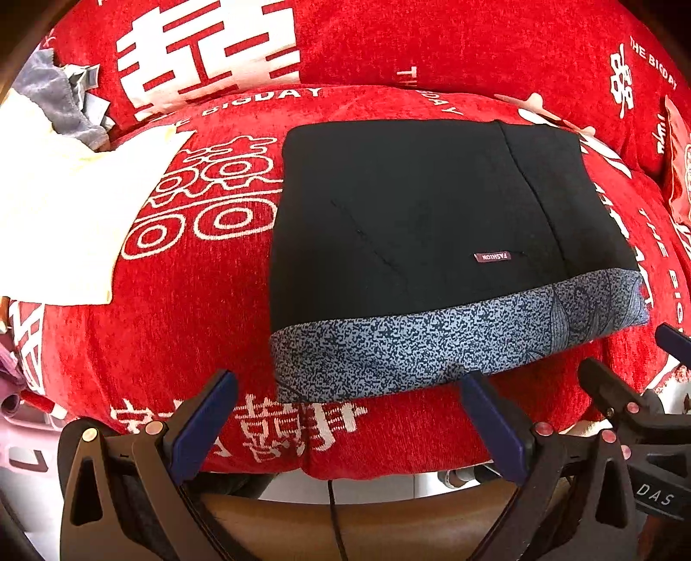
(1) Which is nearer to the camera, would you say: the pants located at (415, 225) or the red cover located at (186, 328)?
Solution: the pants
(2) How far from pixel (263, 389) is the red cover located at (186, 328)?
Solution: 7.8 centimeters
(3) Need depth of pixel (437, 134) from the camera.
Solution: 16.9 centimeters
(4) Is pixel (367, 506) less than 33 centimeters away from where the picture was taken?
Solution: yes
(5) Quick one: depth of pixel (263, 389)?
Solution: 17.9 centimeters
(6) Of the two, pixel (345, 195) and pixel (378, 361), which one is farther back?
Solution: pixel (345, 195)
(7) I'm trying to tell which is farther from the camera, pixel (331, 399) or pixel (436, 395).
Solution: pixel (436, 395)
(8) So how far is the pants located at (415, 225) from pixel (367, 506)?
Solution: 24.4 centimeters
